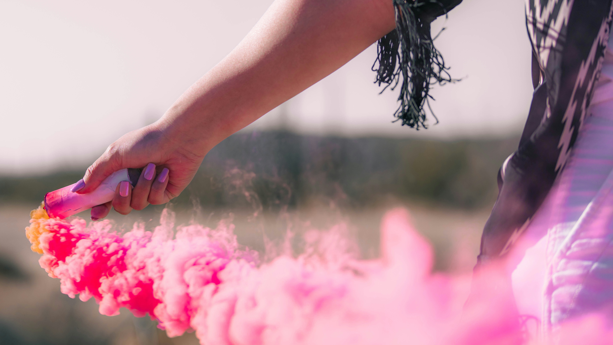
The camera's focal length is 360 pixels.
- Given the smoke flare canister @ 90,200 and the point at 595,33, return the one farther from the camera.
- I'd go with the smoke flare canister @ 90,200.
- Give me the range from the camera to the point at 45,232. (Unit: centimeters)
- Estimated at 50.4 cm.
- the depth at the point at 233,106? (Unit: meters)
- Roughly 0.392 m from the viewpoint.
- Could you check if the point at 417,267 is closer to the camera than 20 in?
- No.
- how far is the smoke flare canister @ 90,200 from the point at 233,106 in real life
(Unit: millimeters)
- Around 228 mm, point to point.
